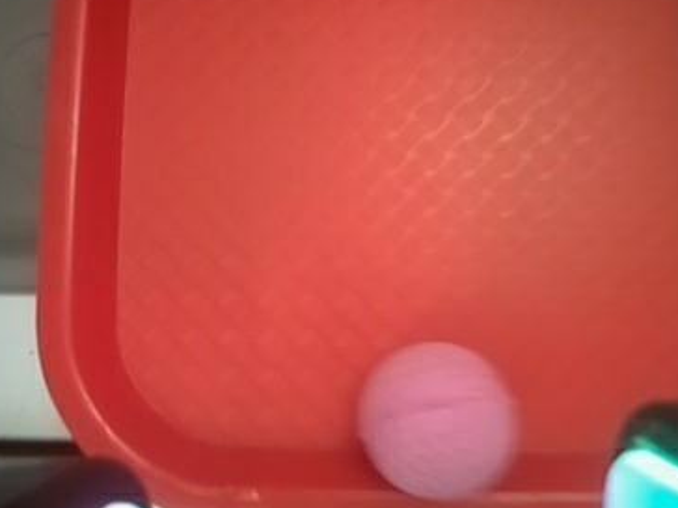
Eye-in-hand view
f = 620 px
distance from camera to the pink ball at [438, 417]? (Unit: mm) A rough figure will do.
I'd say 152 mm.
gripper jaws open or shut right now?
The jaws are open, with the two tips apart at the bottom corners of the view.
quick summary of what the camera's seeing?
A view down onto a red textured tray with a pink ball near its bottom edge and dark gripper tips showing in the lower corners.
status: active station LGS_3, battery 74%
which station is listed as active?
The active station is LGS_3.
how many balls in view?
There is one ball in view.
